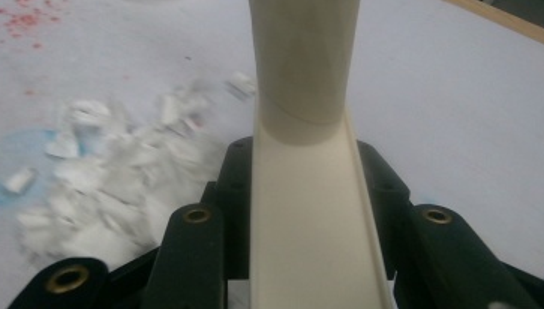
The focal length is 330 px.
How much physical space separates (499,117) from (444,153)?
0.238 ft

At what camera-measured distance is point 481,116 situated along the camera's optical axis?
0.240 meters

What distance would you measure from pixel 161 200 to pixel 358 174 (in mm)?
105

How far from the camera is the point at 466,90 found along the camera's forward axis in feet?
0.840

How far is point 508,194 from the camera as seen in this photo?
198mm

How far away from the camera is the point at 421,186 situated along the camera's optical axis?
191 millimetres

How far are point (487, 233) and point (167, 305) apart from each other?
187 millimetres

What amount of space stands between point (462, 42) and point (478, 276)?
12.27 inches

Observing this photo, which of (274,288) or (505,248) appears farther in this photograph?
(505,248)

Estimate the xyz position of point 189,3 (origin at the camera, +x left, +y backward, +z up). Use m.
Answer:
(0.069, -0.272, 0.126)

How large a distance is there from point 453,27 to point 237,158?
0.317 meters

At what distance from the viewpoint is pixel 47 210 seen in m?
0.147

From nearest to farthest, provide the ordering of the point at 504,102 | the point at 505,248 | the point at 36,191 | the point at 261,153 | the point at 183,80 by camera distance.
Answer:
the point at 261,153
the point at 36,191
the point at 505,248
the point at 183,80
the point at 504,102

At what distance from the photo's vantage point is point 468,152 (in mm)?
214

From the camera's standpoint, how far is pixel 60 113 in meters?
0.183

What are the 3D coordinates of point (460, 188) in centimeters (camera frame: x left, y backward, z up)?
(-11.3, -19.5, -2.0)

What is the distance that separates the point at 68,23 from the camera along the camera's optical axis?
0.761 feet

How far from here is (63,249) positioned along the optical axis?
134mm

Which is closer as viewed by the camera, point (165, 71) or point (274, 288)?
point (274, 288)

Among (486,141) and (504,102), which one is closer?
(486,141)

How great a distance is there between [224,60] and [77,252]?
6.08 inches

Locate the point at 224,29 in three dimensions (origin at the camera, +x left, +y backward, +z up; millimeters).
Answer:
(38, -256, 99)

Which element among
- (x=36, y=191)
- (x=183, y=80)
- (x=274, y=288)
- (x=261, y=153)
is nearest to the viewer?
(x=274, y=288)
